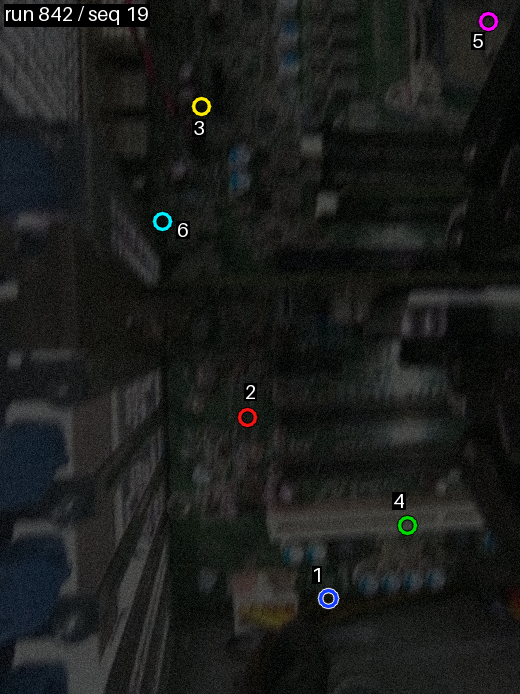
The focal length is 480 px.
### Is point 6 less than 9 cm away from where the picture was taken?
No.

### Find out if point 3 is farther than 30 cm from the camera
No.

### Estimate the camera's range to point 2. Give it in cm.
About 19.2 cm.

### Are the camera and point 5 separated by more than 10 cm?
Yes.

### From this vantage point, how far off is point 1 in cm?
About 19.3 cm.

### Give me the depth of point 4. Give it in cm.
About 18.6 cm.

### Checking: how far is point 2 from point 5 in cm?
About 19.2 cm.

